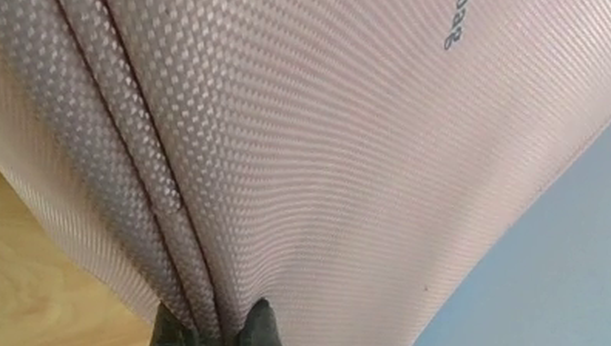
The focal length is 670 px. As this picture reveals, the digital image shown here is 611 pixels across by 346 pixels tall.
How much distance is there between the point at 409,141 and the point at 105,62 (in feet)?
0.33

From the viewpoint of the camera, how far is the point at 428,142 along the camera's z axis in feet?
0.60

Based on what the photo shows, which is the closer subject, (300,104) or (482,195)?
(300,104)

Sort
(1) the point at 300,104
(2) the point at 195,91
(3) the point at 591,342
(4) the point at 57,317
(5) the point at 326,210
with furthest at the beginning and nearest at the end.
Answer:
1. (3) the point at 591,342
2. (4) the point at 57,317
3. (5) the point at 326,210
4. (1) the point at 300,104
5. (2) the point at 195,91

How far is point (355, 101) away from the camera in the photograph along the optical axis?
0.476ft

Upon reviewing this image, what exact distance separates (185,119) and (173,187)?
0.01m

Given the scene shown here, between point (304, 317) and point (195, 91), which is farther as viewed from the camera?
point (304, 317)

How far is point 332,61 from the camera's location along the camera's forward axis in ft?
0.43

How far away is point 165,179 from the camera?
0.349 feet

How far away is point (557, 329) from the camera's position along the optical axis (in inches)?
20.83

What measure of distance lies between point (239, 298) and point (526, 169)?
0.473 feet

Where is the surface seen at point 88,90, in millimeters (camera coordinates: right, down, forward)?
(-31, -12, 93)

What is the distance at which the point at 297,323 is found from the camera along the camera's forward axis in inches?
6.85

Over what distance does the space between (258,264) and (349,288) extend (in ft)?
0.19

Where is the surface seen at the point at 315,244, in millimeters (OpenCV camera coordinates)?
(2, 17, 160)

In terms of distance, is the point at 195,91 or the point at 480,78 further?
the point at 480,78

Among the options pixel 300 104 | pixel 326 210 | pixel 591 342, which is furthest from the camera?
pixel 591 342

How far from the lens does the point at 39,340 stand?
0.21 m

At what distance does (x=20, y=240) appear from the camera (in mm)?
190

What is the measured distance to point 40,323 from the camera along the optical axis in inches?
8.31

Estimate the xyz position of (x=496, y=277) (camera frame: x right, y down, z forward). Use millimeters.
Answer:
(151, 85, 551)
